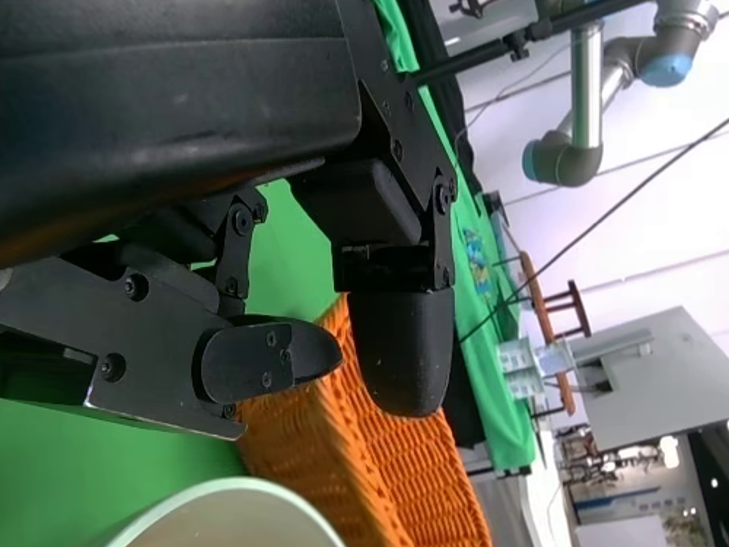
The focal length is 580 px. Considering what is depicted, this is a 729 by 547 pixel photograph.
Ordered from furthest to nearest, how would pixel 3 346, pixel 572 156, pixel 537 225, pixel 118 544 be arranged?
pixel 537 225
pixel 572 156
pixel 118 544
pixel 3 346

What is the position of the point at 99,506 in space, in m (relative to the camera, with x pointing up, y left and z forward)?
(-0.100, 0.113, 0.241)

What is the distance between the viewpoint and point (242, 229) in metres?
0.140

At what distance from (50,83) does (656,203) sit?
80.07 inches

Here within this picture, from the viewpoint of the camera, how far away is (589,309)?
76.26 inches

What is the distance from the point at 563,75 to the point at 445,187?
5.831ft

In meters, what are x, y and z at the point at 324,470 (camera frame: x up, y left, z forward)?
(-0.107, 0.022, 0.308)

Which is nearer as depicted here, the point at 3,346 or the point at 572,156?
the point at 3,346

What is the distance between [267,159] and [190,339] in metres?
0.042

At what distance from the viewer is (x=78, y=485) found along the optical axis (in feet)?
0.771

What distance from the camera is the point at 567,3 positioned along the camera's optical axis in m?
1.268

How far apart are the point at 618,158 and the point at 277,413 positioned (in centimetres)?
180.2

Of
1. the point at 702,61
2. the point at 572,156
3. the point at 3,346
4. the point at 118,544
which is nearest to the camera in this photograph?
the point at 3,346

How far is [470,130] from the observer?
183.3cm

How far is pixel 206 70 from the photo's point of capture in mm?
66

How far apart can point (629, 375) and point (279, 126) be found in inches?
57.69

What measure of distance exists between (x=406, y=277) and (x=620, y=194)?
195.1 cm

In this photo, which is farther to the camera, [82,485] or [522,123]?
[522,123]

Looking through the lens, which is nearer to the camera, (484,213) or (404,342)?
(404,342)

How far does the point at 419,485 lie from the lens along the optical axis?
48.0 cm

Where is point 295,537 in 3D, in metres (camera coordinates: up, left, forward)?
(-0.102, 0.027, 0.217)

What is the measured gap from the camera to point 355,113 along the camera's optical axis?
0.303 ft

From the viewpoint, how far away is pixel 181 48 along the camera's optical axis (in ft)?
0.207
